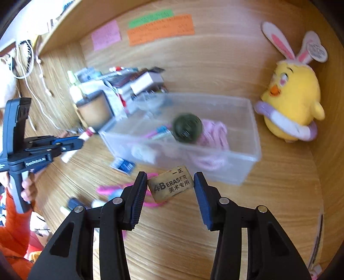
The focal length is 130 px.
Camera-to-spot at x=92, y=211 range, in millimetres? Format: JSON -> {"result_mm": 68}
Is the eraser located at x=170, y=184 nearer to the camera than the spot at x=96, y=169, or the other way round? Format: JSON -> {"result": "eraser located at x=170, y=184"}
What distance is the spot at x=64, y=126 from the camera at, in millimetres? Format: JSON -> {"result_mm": 407}
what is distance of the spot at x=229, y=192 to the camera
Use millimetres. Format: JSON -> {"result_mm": 178}
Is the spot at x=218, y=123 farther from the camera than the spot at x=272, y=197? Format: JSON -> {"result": true}
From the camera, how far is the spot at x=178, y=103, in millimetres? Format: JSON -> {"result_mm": 299}
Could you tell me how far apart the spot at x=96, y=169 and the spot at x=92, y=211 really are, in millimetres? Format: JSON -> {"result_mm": 222}
